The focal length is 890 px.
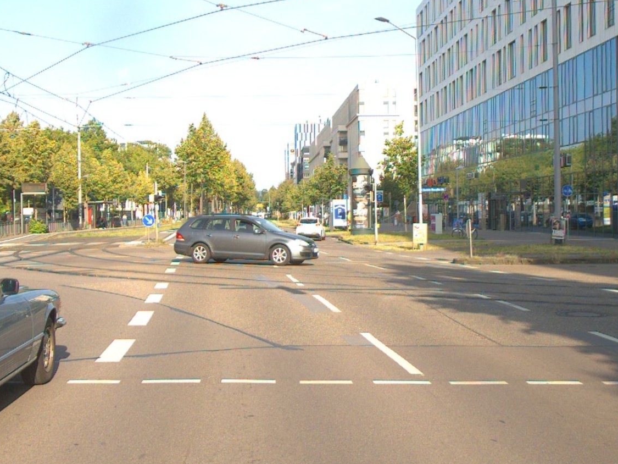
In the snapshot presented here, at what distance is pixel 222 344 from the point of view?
10.3 metres

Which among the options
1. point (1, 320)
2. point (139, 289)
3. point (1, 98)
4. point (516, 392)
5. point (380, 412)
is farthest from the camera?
point (1, 98)

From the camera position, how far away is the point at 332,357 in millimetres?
9408

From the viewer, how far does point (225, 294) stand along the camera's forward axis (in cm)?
1620

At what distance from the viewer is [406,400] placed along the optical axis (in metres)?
7.35

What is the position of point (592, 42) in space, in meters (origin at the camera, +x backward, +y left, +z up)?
(-52.89, -16.76, 10.68)

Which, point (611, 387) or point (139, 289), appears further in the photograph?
point (139, 289)

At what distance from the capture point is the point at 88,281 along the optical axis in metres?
19.7

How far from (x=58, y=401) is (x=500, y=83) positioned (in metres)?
68.7

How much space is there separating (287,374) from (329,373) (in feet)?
1.35

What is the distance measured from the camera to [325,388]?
7848mm

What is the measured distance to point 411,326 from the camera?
39.5 feet

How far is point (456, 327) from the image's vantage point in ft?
38.7

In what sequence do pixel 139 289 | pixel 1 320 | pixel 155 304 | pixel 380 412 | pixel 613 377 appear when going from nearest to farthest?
pixel 1 320 → pixel 380 412 → pixel 613 377 → pixel 155 304 → pixel 139 289

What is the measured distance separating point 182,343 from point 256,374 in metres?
2.13

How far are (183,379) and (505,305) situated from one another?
24.4 feet

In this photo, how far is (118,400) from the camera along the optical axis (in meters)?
7.26

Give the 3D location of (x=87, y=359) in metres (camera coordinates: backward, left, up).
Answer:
(-9.21, 2.31, -1.27)

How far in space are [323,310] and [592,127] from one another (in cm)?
4347

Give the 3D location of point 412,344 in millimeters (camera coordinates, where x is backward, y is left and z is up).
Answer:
(-10375, -1196, -1241)

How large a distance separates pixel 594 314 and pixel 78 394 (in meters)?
8.66

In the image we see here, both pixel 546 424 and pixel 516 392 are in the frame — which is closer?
pixel 546 424

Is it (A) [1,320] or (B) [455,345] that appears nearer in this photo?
(A) [1,320]
